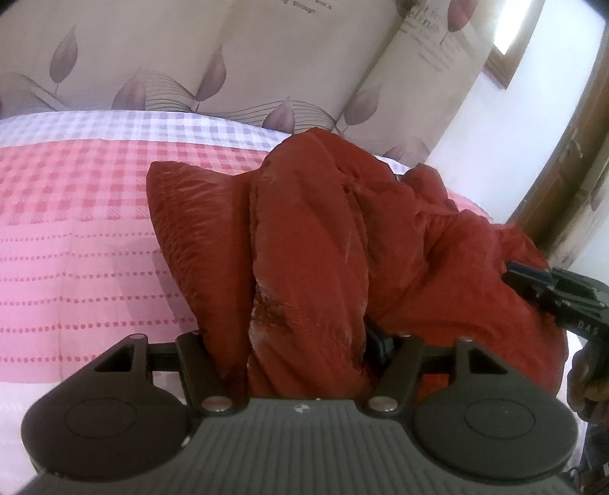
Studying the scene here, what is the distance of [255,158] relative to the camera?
35.9 centimetres

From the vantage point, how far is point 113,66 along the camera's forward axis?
0.27m

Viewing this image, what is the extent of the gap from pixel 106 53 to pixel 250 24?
0.21 metres

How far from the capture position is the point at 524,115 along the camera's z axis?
0.53m

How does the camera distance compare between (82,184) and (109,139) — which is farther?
(109,139)

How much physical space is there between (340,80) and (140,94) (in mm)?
312

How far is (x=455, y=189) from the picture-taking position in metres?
0.69

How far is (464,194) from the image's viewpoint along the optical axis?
72.0 centimetres

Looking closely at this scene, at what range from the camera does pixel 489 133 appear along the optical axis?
566 millimetres

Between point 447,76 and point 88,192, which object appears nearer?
point 88,192

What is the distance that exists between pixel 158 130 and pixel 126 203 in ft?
0.54

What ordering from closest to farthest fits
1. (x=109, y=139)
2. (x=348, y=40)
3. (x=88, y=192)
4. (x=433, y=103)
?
1. (x=88, y=192)
2. (x=109, y=139)
3. (x=348, y=40)
4. (x=433, y=103)

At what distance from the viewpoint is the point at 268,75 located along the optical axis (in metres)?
0.35

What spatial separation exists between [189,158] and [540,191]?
45.99 inches

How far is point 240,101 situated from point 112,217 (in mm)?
282

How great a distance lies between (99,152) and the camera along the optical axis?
9.18 inches

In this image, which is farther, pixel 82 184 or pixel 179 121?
pixel 179 121

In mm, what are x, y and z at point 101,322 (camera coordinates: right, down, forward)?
(-118, 40, 131)

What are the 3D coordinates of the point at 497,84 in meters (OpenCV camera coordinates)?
(0.456, -0.397, 0.451)

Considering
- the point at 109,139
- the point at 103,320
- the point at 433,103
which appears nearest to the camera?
the point at 103,320

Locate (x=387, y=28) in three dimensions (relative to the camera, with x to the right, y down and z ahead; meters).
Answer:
(0.132, -0.352, 0.319)

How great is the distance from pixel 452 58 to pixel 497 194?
0.56 meters

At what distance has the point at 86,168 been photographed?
0.21 metres
